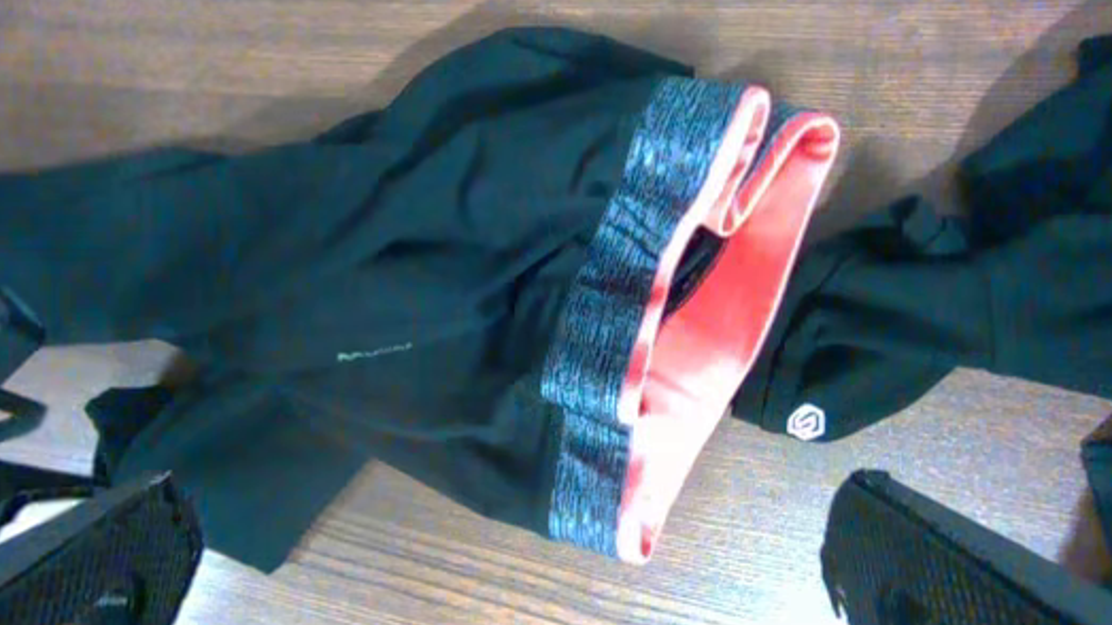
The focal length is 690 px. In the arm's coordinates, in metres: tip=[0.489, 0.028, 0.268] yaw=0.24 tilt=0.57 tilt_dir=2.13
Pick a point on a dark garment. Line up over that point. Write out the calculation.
Dark garment: pixel (1036, 290)
Spot straight below the gripper: (613, 381)
Offset right in the picture ≈ 0.180 m
Offset up in the picture ≈ 0.043 m
Picture right, in the arm's axes = (cos(yaw), sin(yaw)) = (cos(0.24), sin(0.24)) = (0.971, 0.238)
Picture up, in the arm's axes = (-sin(yaw), cos(yaw)) = (-0.238, 0.971)
Move = offset right × picture right + offset up × picture up = 0.180 × (0.971, 0.238) + 0.043 × (-0.238, 0.971) = (0.165, 0.085) m
Goal = tip + move = (0.489, 0.028) + (0.165, 0.085) = (0.654, 0.113) m
Distance to move = √(0.165² + 0.085²) = 0.186 m
Lined up to begin with (within 0.02 m)? 0.186 ≥ 0.02, so no
